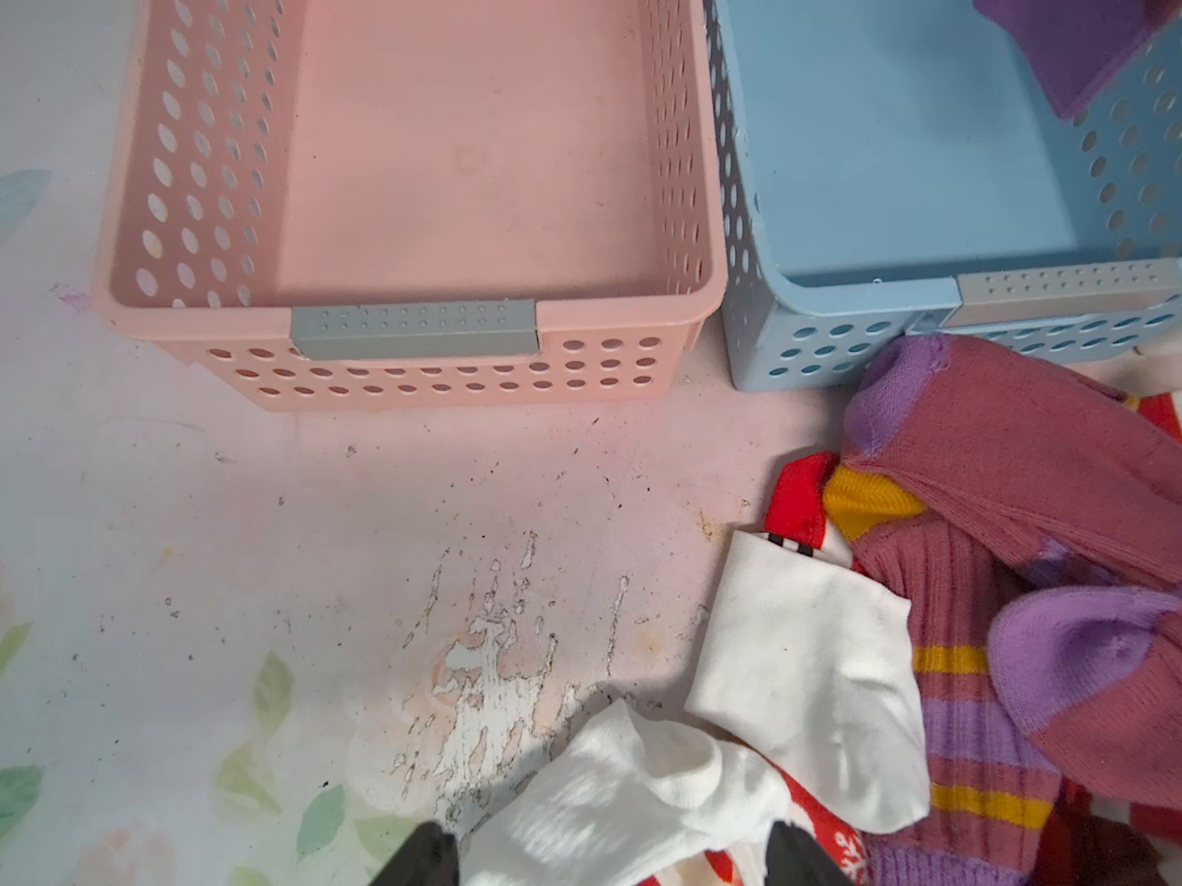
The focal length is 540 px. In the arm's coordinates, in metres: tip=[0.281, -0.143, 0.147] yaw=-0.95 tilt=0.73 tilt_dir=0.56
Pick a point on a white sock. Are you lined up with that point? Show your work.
White sock: at (611, 807)
Going straight down, the gripper lands at: (596, 743)
Gap right in the picture ≈ 0.005 m
Gap up in the picture ≈ -0.019 m
Picture right, in the arm's axes = (cos(yaw), sin(yaw)) = (cos(-0.95), sin(-0.95)) = (0.582, -0.813)
Picture up, in the arm's axes = (-sin(yaw), cos(yaw)) = (0.813, 0.582)
Move = gap right · picture right + gap up · picture up = 0.005 · (0.582, -0.813) + (-0.019) · (0.813, 0.582) = (-0.013, -0.015) m
Goal = tip + move = (0.281, -0.143) + (-0.013, -0.015) = (0.268, -0.158) m
Length of the move = √((-0.013)² + (-0.015)²) = 0.01985 m
Lined up (within 0.02 m)? 0.01985 < 0.02, so yes
